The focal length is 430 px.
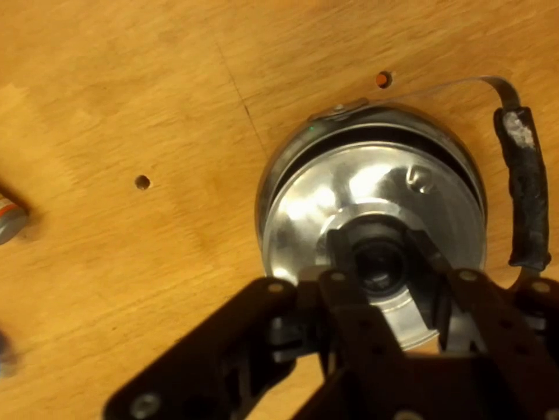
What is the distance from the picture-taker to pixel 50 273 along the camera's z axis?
11.77 inches

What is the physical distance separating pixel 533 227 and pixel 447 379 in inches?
5.08

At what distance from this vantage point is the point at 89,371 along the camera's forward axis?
31.7cm

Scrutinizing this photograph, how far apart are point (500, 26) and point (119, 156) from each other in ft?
0.762

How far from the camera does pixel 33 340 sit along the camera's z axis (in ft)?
1.035

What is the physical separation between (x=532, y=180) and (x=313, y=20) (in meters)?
0.141

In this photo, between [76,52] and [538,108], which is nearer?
[538,108]

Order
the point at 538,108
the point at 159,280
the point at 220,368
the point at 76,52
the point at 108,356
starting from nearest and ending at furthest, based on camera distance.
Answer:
the point at 220,368
the point at 538,108
the point at 76,52
the point at 159,280
the point at 108,356

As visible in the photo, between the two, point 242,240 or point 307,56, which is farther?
point 242,240

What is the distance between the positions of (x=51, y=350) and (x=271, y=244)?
0.219 meters

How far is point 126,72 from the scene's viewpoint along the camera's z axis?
0.256 metres

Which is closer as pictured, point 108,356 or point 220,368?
point 220,368

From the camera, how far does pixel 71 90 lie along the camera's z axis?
0.263 m

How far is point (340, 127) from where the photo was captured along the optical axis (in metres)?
0.183

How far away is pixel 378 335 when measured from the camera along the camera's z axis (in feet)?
0.301

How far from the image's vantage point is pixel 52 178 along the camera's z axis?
0.919 feet

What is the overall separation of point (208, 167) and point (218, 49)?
0.225 ft

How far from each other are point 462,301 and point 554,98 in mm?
182

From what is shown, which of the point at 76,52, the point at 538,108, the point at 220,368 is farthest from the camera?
the point at 76,52

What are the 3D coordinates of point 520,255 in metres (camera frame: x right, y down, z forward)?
(0.110, 0.021, 0.190)

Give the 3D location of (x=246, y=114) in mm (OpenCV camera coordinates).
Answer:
(-19, -56, 254)

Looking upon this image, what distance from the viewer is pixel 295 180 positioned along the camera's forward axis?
0.595ft

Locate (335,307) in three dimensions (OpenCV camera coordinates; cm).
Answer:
(1.4, 2.4, 10.6)
